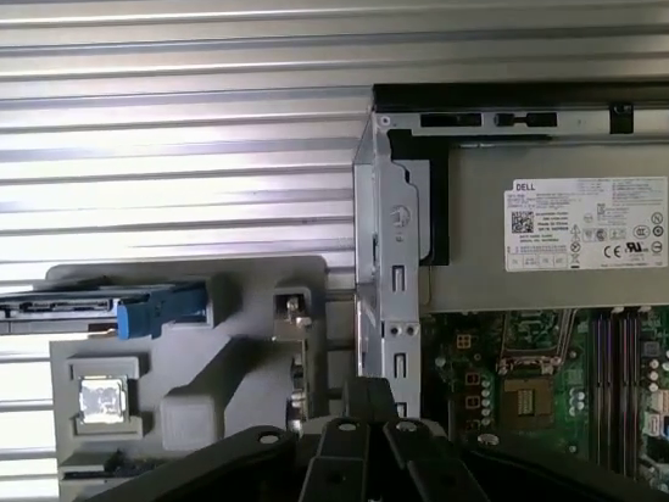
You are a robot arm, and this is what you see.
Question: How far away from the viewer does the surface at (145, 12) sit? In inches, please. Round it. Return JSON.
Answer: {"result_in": 15}

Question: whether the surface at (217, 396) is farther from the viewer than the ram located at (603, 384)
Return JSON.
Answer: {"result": false}

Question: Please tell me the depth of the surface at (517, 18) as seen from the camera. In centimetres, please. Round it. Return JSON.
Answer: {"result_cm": 37}

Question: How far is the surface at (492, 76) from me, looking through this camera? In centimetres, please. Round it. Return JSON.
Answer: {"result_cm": 37}

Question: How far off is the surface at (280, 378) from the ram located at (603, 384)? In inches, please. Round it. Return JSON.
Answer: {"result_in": 10}

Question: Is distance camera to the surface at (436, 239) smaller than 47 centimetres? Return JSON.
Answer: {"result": true}

